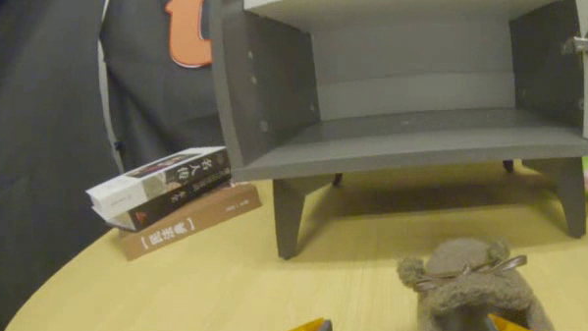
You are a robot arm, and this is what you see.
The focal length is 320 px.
pixel (x=560, y=223) distance from pixel (x=338, y=314) (centimeters):
28.1
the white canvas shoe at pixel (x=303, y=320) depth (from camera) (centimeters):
not in the image
pixel (x=238, y=71) z distance from camera (centimeters):
31.2
shoe cabinet position in the image:
(x=403, y=20)
